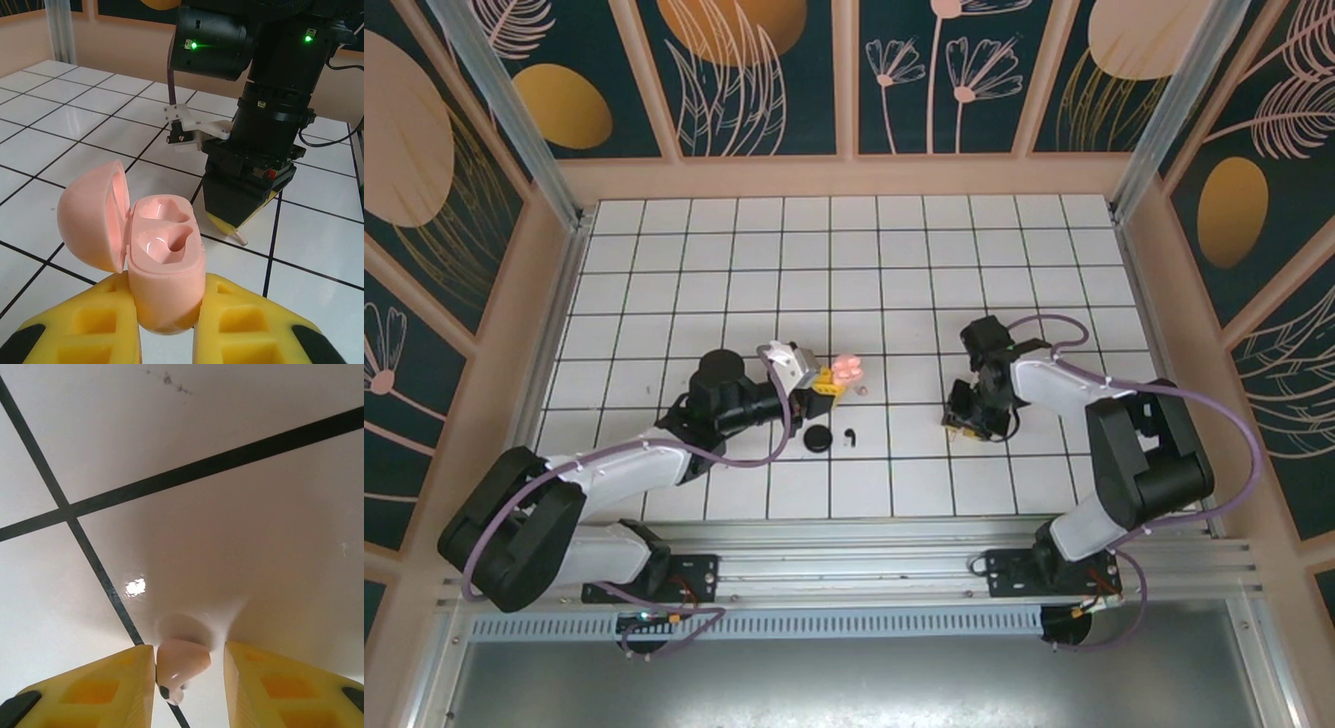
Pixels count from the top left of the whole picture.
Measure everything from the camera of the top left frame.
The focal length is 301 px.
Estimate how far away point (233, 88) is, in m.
0.670
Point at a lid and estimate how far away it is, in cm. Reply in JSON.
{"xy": [95, 220], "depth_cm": 6.8}
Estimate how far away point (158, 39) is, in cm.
68.5
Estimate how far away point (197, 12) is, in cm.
21.8
